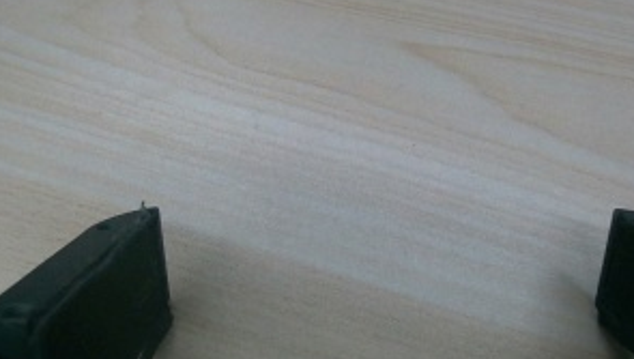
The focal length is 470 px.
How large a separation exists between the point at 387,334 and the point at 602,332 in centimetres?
4.4

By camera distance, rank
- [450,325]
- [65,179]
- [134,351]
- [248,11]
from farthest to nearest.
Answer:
[248,11], [65,179], [450,325], [134,351]

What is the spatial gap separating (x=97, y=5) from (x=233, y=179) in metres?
0.08

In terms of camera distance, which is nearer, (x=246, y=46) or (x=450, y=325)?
(x=450, y=325)

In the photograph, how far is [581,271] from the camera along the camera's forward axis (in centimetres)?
9.8

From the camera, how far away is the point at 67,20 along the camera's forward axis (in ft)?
0.47

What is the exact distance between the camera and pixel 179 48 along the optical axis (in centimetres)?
13.6

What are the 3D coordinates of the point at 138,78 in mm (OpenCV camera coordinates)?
(-49, -28, 131)

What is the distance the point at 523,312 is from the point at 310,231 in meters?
0.05

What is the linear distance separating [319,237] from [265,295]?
0.68 inches

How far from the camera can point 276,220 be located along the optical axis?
0.354 ft

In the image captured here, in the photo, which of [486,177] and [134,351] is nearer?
[134,351]

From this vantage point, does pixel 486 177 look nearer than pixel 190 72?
Yes

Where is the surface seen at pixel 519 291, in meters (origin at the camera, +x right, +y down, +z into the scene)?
(0.043, 0.024, 0.097)

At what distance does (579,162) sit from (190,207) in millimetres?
95

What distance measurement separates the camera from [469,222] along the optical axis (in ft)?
0.34

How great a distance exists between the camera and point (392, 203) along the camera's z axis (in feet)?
0.36

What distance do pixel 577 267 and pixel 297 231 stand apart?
6.2 cm

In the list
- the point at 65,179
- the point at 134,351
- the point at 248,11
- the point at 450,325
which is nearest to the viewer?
the point at 134,351

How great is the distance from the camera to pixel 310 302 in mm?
98

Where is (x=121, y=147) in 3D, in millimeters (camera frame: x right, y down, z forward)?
(-49, -8, 120)

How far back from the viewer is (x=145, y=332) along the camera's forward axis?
7.7 centimetres

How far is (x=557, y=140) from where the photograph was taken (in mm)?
115
